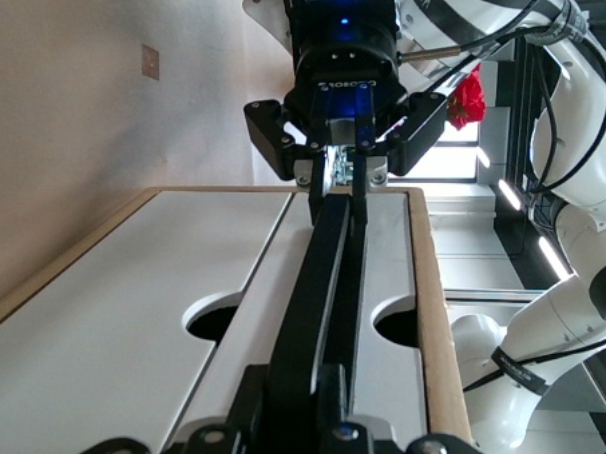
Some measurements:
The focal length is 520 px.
point x=119, y=254 depth (from camera) ... 11.7 inches.
Euclidean point x=178, y=134–point x=18, y=218 ... 8.2 inches.
point x=67, y=398 depth value ... 7.6 inches.
spatial distance point x=67, y=398 to point x=51, y=154 ... 5.8 inches.
nearest pick (point x=51, y=154, point x=545, y=35) ... Point x=51, y=154.
lens-to-point x=18, y=218 distance ... 10.4 inches.
shallower of point x=189, y=405 and point x=178, y=134 ... Point x=189, y=405.
